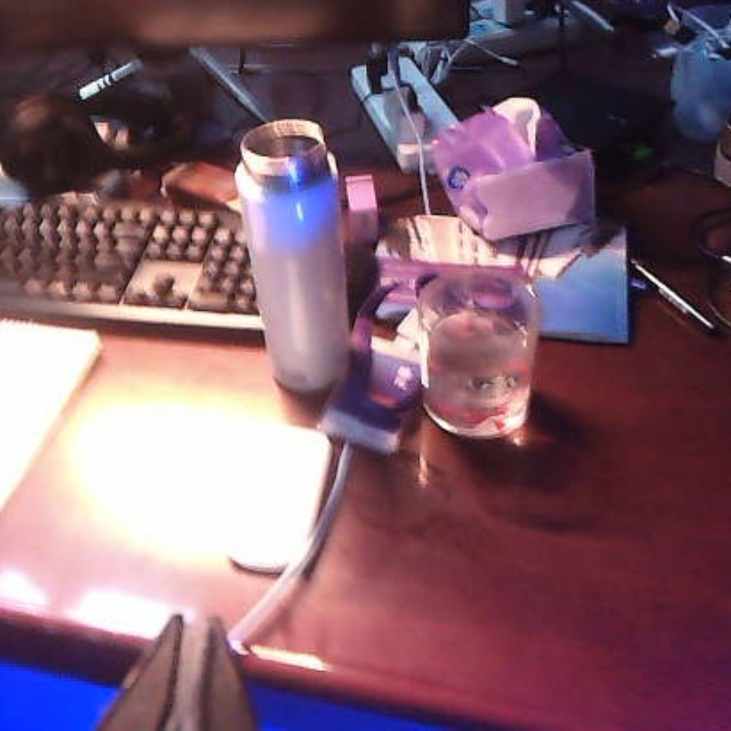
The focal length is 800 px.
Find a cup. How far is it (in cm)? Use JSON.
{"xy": [481, 312], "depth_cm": 52.7}
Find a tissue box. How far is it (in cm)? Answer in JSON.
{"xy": [513, 175], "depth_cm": 66.8}
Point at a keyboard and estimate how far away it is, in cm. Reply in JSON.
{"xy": [63, 258], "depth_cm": 74.6}
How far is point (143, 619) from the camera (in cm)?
48.7
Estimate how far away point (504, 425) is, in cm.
55.1
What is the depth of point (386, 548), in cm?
50.2
